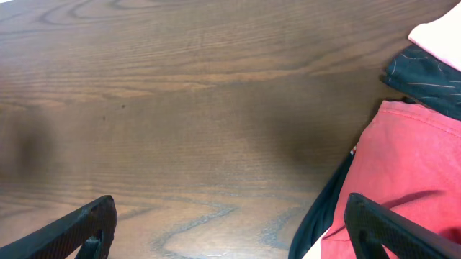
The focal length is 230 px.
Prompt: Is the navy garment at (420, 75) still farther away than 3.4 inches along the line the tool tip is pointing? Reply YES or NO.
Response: YES

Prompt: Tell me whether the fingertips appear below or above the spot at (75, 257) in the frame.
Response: The fingertips appear above the spot at (75, 257) in the frame.

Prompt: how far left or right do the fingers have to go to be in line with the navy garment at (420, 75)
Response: Should be 232 millimeters right.

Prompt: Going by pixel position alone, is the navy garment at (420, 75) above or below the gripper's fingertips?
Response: In the picture, the navy garment at (420, 75) is above the gripper's fingertips.

